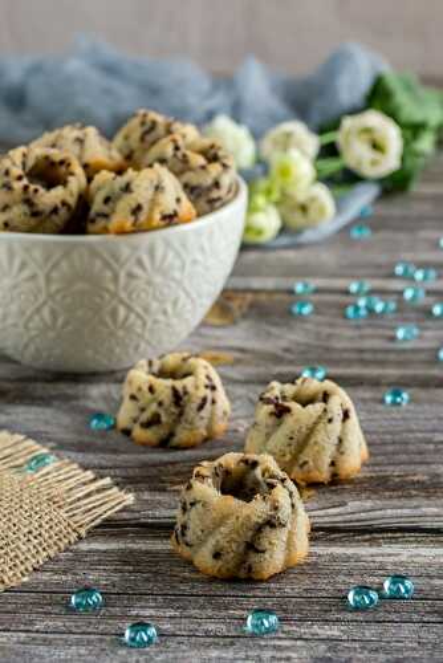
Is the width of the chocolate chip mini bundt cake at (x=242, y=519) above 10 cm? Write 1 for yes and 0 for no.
0
